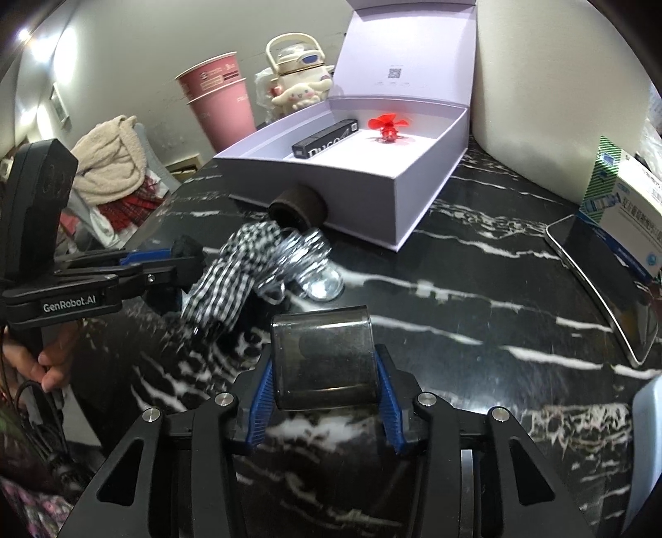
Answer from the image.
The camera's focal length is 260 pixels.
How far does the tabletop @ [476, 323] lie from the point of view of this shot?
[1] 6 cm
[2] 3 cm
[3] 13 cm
[3]
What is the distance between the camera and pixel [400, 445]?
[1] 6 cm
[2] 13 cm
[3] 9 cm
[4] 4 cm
[1]
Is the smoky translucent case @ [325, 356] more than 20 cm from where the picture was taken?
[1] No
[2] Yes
[1]
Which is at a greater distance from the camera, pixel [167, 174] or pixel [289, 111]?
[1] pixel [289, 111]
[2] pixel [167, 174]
[2]
